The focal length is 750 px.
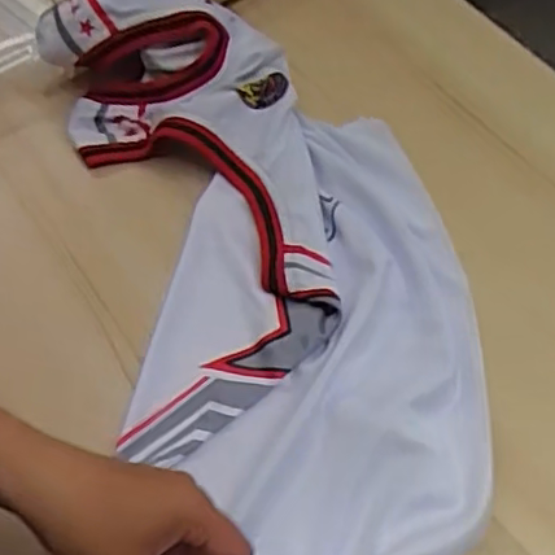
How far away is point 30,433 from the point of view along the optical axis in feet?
1.18

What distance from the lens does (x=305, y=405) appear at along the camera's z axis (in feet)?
1.59

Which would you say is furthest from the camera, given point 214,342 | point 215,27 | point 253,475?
point 215,27

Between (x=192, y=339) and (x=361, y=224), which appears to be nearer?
(x=192, y=339)

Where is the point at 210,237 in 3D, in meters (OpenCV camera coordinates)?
(-0.050, -0.029, 0.557)

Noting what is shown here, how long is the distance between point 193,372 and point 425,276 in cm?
18.2

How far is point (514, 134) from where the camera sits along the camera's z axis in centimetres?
66.4

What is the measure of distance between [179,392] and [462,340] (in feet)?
0.64

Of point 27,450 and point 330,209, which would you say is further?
point 330,209

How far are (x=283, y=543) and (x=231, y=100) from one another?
14.16 inches

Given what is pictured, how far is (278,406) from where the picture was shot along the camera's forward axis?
486 mm

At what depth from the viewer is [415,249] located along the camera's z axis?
56.0 centimetres

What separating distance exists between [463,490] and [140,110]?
397mm

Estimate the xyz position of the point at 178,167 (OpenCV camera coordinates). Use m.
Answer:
(-0.080, -0.088, 0.606)

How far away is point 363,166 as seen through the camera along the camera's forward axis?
59.7cm

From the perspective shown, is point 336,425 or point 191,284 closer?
point 336,425

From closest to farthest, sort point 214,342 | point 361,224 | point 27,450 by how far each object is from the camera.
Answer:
point 27,450 → point 214,342 → point 361,224

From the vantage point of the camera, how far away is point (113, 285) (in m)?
0.55

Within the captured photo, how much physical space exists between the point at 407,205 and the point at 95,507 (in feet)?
1.12

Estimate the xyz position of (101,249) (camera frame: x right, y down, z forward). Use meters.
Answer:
(-0.134, -0.021, 0.568)

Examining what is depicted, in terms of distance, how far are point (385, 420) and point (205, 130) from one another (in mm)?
269

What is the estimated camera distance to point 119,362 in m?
0.51

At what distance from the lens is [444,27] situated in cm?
71.8
